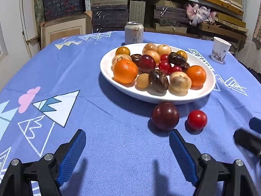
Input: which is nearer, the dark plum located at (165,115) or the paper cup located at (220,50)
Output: the dark plum
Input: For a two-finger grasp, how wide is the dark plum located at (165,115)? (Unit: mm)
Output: approximately 38 millimeters
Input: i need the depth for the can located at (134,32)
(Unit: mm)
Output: approximately 381 millimeters
